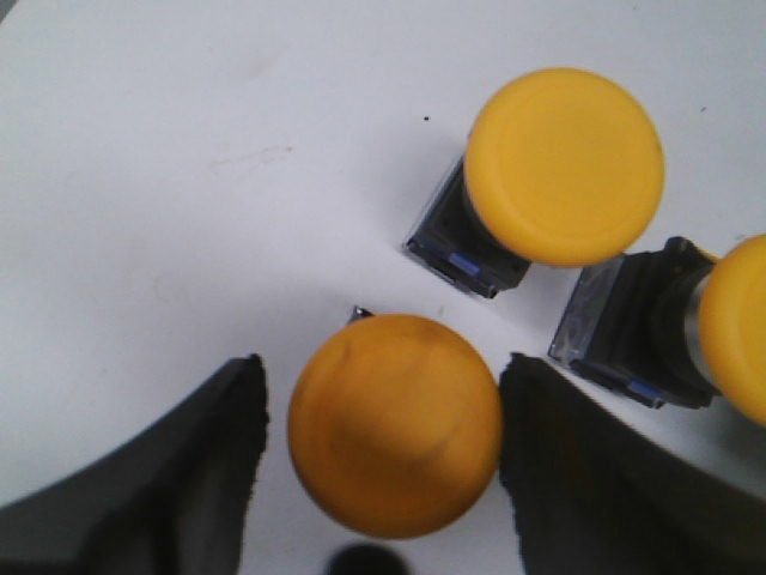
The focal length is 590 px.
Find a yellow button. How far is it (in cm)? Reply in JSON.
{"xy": [565, 167], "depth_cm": 10.9}
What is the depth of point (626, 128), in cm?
11.2
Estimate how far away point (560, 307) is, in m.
0.186
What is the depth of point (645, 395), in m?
0.158
